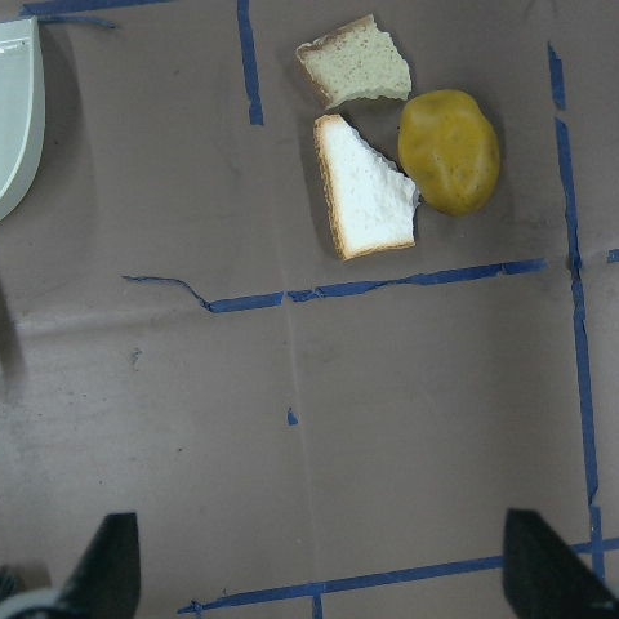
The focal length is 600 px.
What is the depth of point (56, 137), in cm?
45.4
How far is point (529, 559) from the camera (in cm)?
13.1
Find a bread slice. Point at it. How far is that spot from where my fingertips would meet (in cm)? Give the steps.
Where the fingertips would meet: pixel (318, 525), depth ≈ 16.0 cm
Bread slice: pixel (370, 199), depth ≈ 45.2 cm
Ahead = object depth - fingertip depth = 45.2 - 16.0 = 29.2 cm
Right of the fingertips ≈ 6.1 cm
Down from the fingertips ≈ -14.1 cm
Distance = sqrt(ahead^2 + right^2 + down^2) = sqrt(29.2^2 + 6.1^2 + (-14.1)^2) = 33.0 cm
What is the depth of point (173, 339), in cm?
47.0
